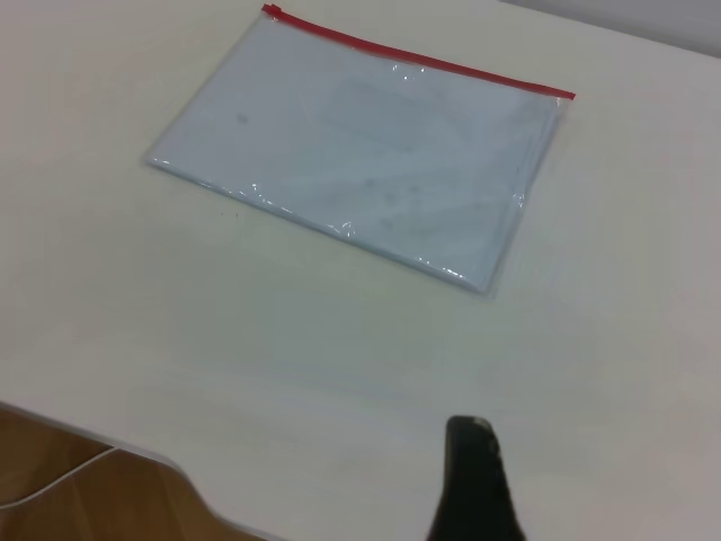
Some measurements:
Distance of the bag at (348, 159) from the lens in m? Digits only.
Answer:
0.607
Do you know how wide the bag at (348, 159) is in m? Digits only.
Answer:
0.314
